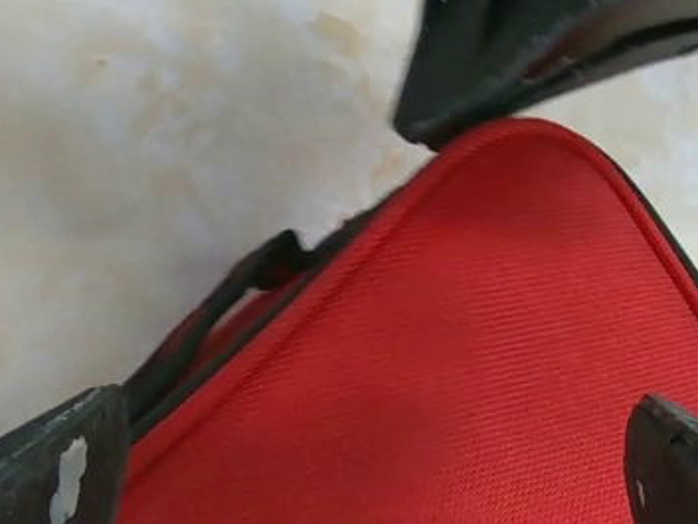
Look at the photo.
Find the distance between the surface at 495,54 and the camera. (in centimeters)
21 cm
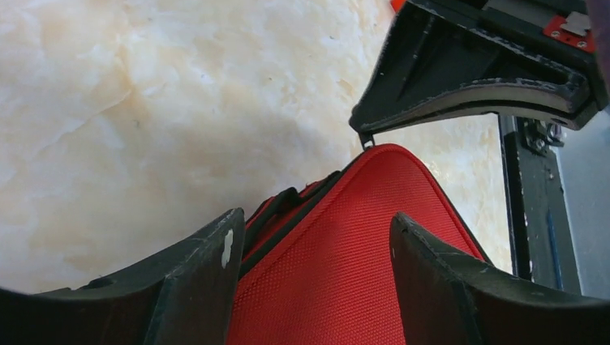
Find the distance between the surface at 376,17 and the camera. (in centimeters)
43 cm
